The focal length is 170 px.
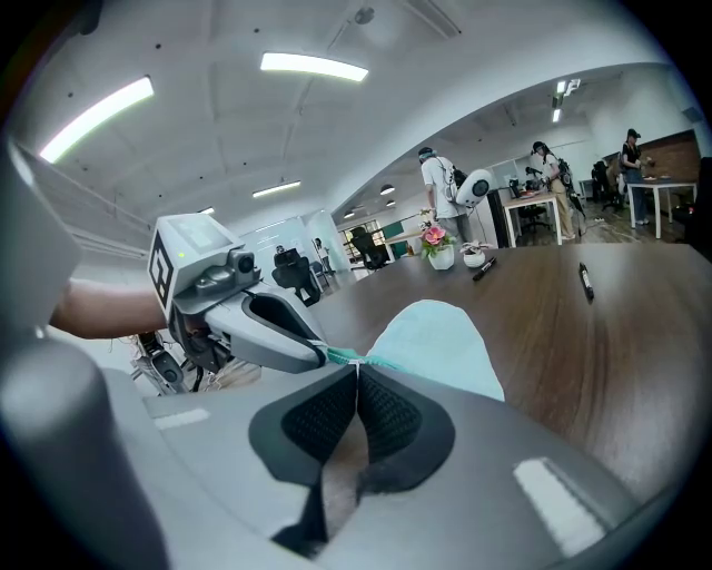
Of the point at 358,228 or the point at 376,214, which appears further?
the point at 376,214

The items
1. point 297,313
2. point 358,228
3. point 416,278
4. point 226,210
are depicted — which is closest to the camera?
point 297,313

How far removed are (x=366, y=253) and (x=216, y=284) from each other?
3.04 metres

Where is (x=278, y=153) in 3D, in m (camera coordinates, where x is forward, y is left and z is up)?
(3.172, 1.913, 3.068)

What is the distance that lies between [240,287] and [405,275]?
1.869 feet

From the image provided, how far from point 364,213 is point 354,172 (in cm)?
205.9

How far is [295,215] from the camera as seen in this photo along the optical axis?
4720mm

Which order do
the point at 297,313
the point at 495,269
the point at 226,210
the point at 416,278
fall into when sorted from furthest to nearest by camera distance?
the point at 226,210
the point at 416,278
the point at 495,269
the point at 297,313

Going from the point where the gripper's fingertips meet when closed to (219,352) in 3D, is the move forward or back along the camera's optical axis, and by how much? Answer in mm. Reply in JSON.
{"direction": "forward", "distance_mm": 24}

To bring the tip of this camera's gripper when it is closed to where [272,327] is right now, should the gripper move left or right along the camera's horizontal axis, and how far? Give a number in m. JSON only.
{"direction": "left", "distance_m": 0.062}

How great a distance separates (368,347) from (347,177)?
4.53 metres

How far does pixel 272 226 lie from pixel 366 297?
4.97 m

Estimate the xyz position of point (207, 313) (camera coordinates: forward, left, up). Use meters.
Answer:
(0.105, 0.121, -0.025)

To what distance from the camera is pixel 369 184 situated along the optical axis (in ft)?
11.99

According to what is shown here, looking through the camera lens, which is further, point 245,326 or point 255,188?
point 255,188

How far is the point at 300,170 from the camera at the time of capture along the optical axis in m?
4.20

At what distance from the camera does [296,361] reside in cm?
11.2

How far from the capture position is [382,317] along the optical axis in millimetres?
395

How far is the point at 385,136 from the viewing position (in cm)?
250.8

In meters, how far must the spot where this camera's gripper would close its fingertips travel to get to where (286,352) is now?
0.05

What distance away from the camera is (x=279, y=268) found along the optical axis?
6.234ft

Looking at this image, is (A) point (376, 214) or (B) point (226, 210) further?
(A) point (376, 214)

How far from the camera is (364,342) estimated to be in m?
0.33

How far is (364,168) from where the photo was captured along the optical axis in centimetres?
332.5

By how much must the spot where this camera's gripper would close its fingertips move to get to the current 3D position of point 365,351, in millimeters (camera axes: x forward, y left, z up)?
(192, -18, -75)

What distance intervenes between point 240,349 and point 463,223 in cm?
209.6

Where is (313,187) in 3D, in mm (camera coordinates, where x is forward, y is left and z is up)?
(4952, 1508, 3096)
